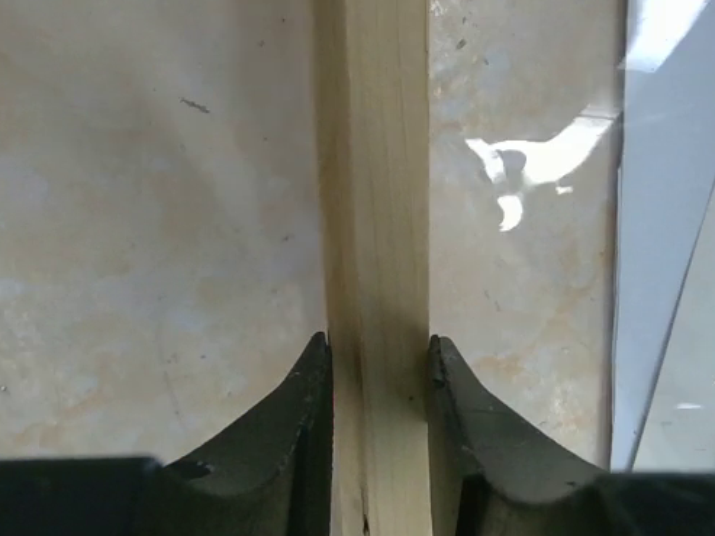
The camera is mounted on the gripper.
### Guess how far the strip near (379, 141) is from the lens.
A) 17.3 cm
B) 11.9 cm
B

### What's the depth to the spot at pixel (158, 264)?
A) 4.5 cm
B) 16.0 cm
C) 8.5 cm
B

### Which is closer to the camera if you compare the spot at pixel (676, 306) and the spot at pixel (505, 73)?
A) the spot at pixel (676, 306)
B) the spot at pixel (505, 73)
B

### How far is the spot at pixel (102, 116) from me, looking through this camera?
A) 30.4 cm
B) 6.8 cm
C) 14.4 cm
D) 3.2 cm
C

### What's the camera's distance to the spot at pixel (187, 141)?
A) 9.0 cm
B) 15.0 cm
B

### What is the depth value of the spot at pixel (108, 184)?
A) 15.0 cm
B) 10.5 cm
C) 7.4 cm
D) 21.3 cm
A

